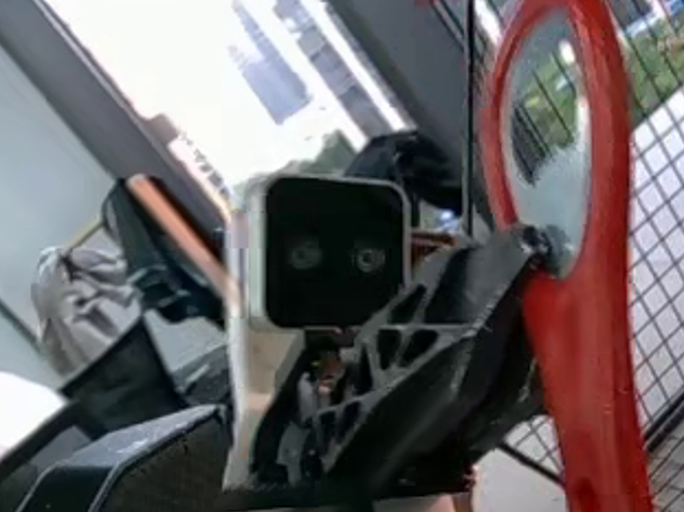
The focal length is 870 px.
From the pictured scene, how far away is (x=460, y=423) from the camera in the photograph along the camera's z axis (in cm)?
16.5

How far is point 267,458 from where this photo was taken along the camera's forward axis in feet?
0.712

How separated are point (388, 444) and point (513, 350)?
0.038 metres

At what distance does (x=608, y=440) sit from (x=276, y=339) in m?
0.128

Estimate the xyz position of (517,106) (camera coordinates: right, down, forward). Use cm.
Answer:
(3.1, -2.6, 15.0)

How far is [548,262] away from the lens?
0.136 m

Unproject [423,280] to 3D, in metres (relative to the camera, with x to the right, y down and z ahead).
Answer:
(0.016, 0.005, 0.166)

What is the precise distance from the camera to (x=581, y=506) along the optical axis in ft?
0.406

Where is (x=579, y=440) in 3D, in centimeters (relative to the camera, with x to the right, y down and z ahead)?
(3.5, 2.7, 12.3)

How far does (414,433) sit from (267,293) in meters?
0.078

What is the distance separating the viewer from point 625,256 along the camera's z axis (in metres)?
0.121

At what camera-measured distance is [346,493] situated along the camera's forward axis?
18.4 centimetres

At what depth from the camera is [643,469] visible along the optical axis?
11.5 centimetres

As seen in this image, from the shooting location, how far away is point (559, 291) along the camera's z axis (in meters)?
0.130

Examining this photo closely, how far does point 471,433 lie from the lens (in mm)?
167
